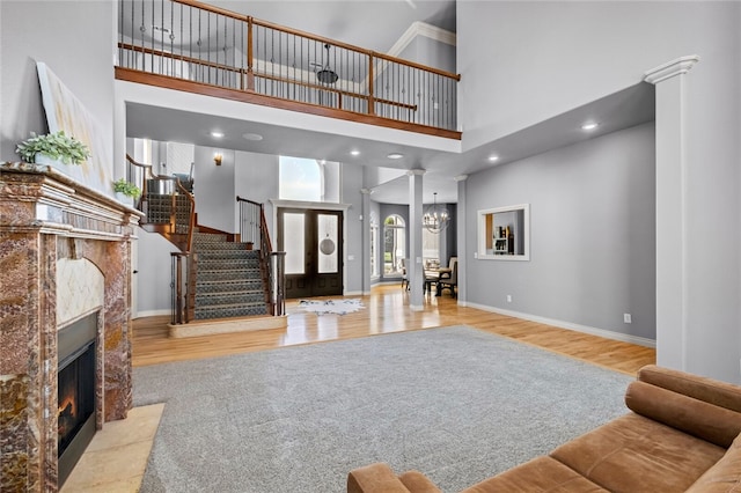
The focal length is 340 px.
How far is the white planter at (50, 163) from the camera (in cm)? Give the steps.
Opposite edges: (34, 157), (70, 169)
True size ≈ 18.3 cm
Size in the image = sqrt((70 - 34)^2 + (169 - 157)^2) = 38 px
Depth = focal length * true size / size in the image = 340 * 18.3 / 38 = 163.7 cm
